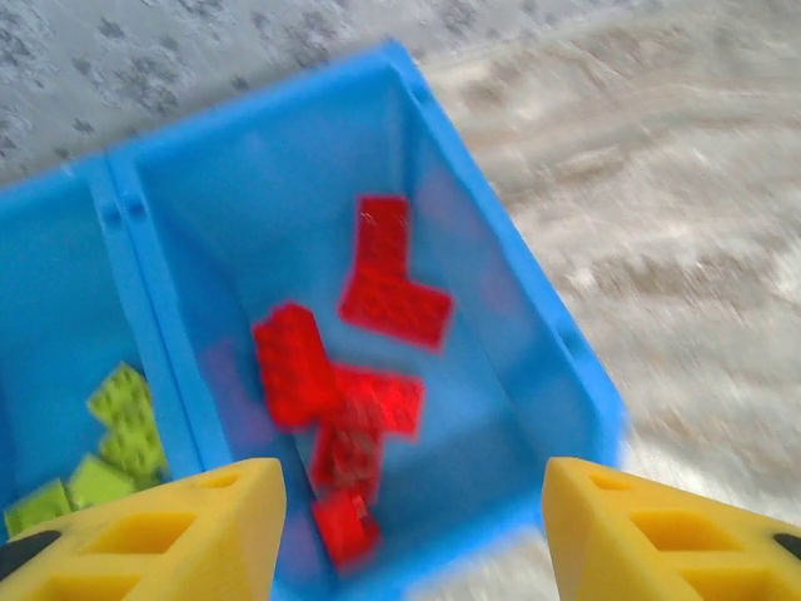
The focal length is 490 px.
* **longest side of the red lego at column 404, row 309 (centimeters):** 6
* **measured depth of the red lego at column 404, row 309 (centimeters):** 29
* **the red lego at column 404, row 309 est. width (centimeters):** 3
